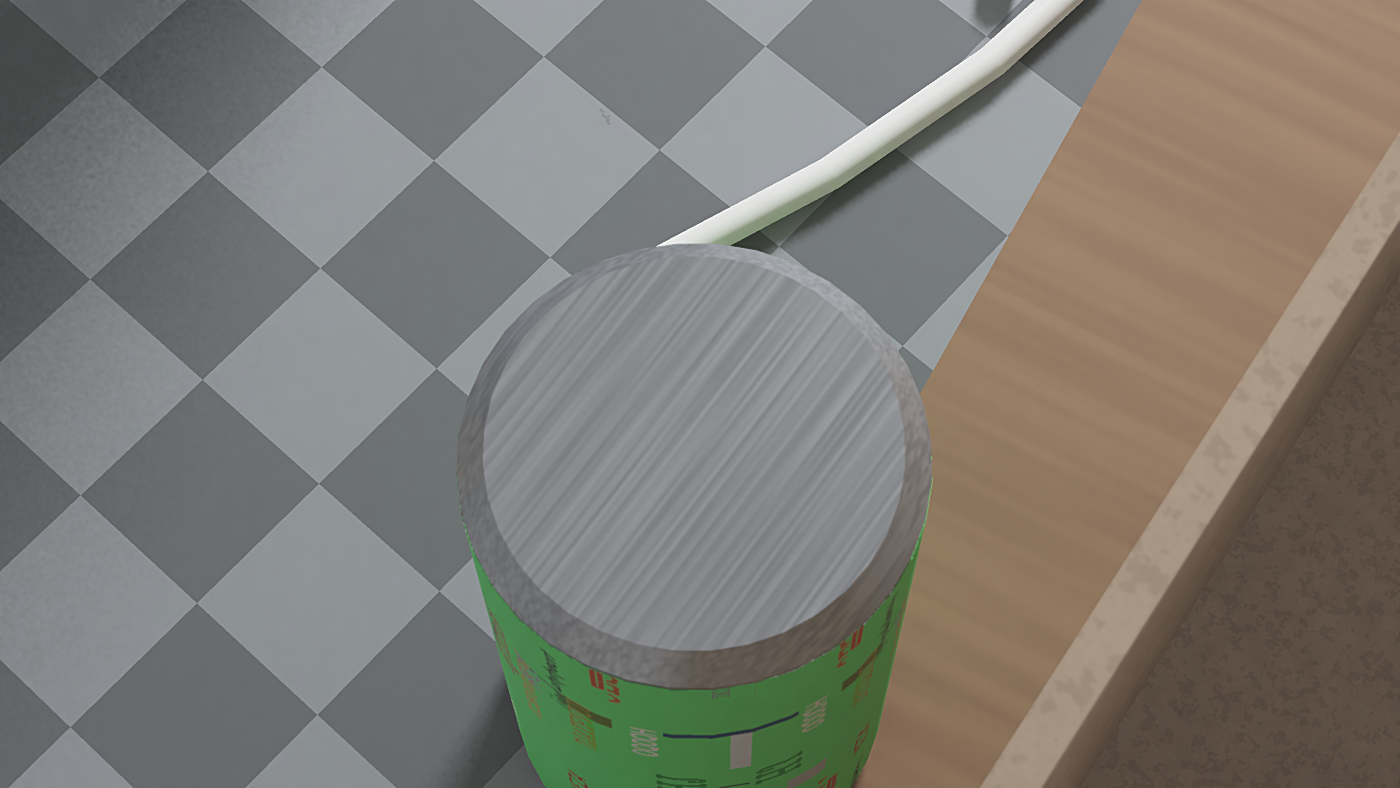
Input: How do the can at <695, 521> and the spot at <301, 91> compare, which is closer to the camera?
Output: the can at <695, 521>
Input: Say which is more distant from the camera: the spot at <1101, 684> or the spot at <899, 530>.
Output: the spot at <899, 530>
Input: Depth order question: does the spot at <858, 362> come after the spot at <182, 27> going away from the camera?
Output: nope
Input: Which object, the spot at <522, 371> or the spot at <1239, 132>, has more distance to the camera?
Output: the spot at <1239, 132>
